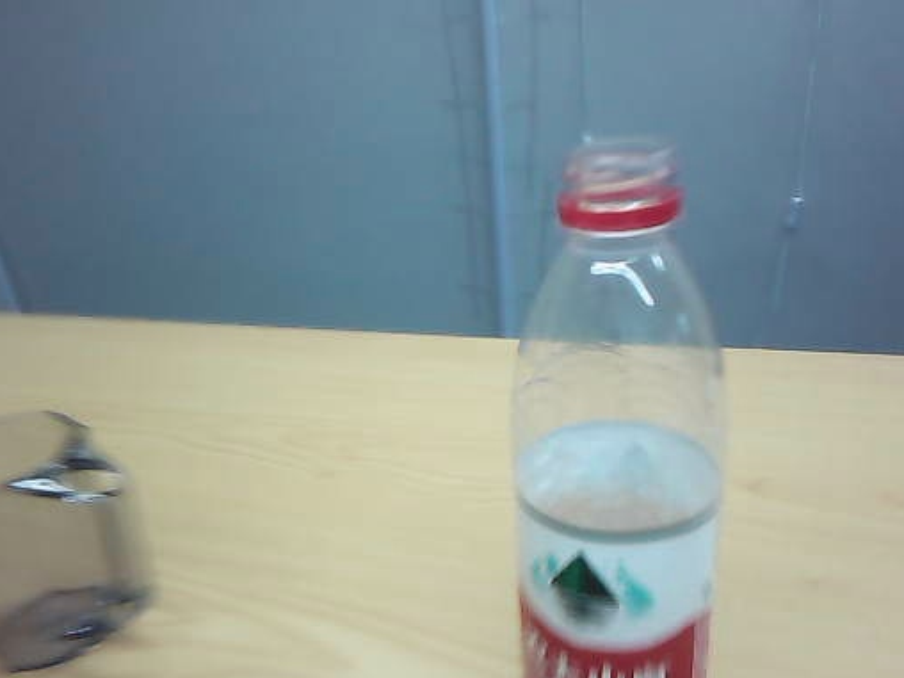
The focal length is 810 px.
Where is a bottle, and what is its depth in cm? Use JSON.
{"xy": [620, 392], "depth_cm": 21.9}
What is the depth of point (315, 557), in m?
0.447
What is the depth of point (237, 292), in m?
2.158
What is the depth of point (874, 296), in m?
1.641
